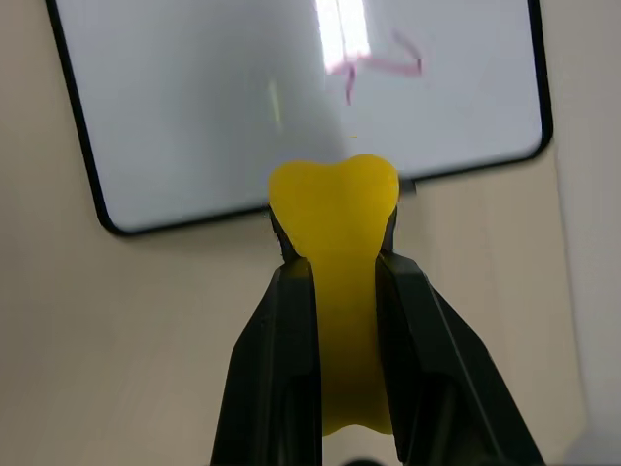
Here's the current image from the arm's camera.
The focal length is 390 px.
Camera-to-yellow eraser at <337, 218> range in inches? Format: JSON

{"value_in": 3.9}

Camera-to-spot at <320, 314> range in inches? Format: JSON

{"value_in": 3.4}

Camera-to-spot at <298, 286> range in inches? Format: JSON

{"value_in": 2.9}

Camera-to-spot at <379, 185> range in inches? Format: JSON

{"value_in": 4.0}

Camera-to-spot at <327, 276> range in inches? Format: JSON

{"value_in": 3.6}

Camera-to-spot at <223, 410> range in inches? Format: JSON

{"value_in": 2.3}

Q: distance between the spot at <223, 410> and the yellow eraser at <337, 218> in inches? Format: JSON

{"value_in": 2.1}

